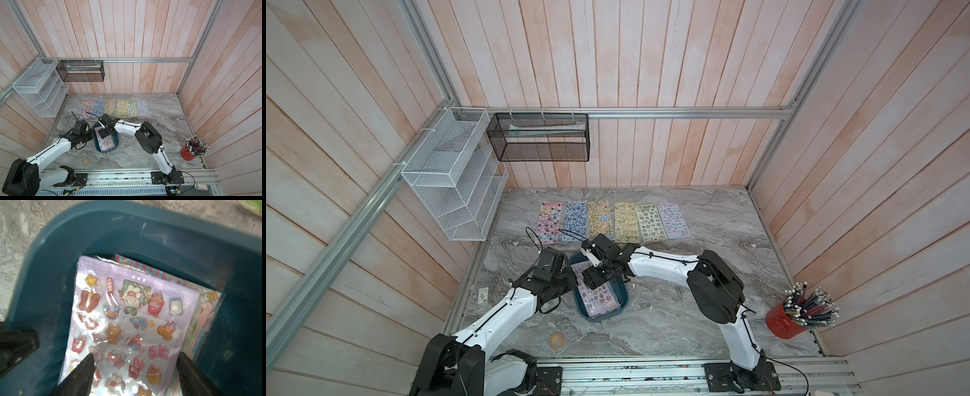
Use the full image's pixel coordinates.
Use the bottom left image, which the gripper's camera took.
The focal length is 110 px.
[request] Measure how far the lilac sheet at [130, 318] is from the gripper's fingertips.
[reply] My estimate: 3.5 cm.
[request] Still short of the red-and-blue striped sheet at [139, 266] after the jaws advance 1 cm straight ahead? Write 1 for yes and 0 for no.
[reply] 1
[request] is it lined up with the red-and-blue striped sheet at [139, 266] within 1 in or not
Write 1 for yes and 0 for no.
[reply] 0
